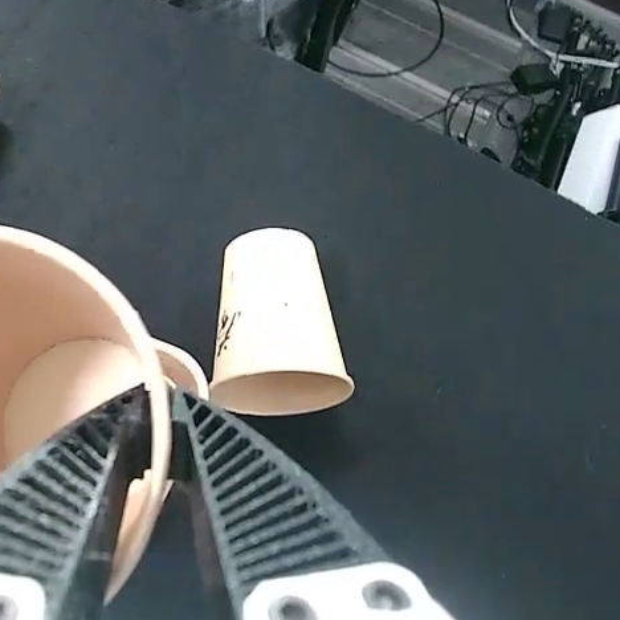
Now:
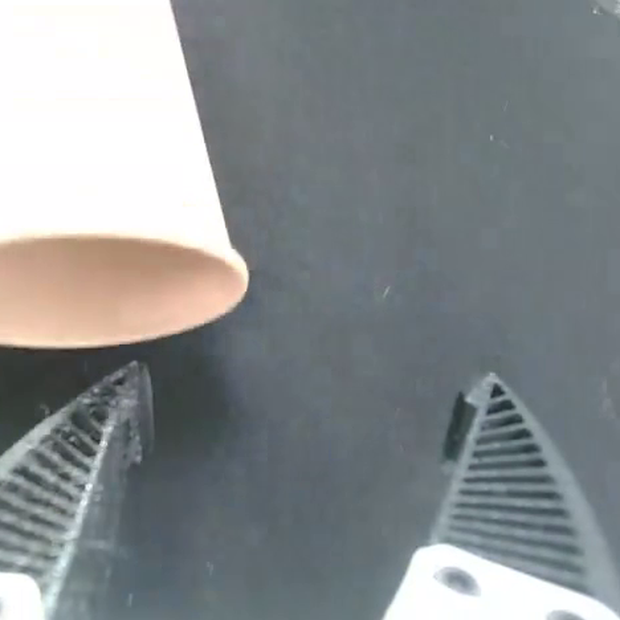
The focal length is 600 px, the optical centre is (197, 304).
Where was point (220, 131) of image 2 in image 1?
[328, 269]
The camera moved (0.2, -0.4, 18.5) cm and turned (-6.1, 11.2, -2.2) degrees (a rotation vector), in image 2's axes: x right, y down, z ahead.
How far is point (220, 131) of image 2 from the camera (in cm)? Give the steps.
Match in image 1: (328, 269)
Lens distortion: small
Without the rotation = (328, 269) rotated by (6.1, -11.2, 2.2) degrees = (212, 208)
Shift in y = 208 - 131 = 77 px
Pixels from centre = 208 - 304 = -96 px
Depth = (focal length * move down - pixels from centre * move ahead) / shift = (600 * (-0.4) - (-96) * 18.5) / 77 = (-240 - (-1776)) / 77 = 1536 / 77 = 19.9 cm
